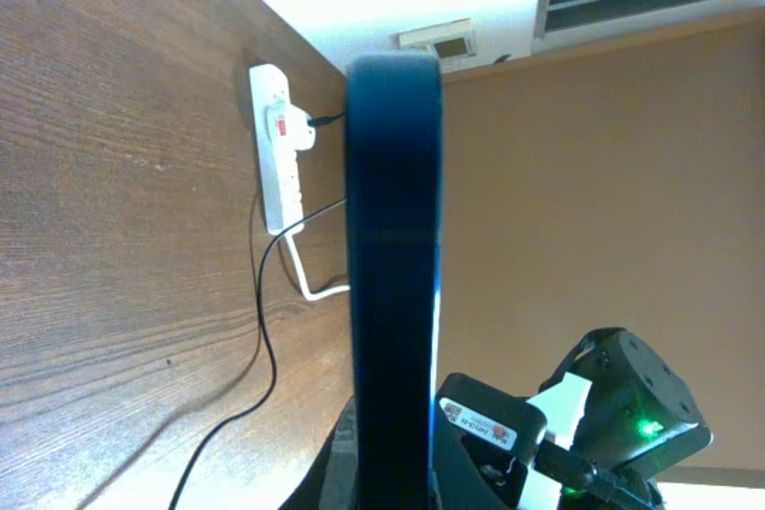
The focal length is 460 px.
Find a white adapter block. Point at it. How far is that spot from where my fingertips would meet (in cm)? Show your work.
Where the fingertips would meet: at (393, 418), depth ≈ 9.5 cm
White adapter block: at (285, 132), depth ≈ 53.3 cm
Forward = object depth - fingertip depth = 53.3 - 9.5 = 43.8 cm
Right of the fingertips ≈ -12.9 cm
Down from the fingertips ≈ -17.7 cm
Distance = √(forward² + right² + down²) = √(43.8² + (-12.9)² + (-17.7)²) = 49.0 cm
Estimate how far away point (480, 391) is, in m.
0.18
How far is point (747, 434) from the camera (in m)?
0.84
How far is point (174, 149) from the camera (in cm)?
41.6
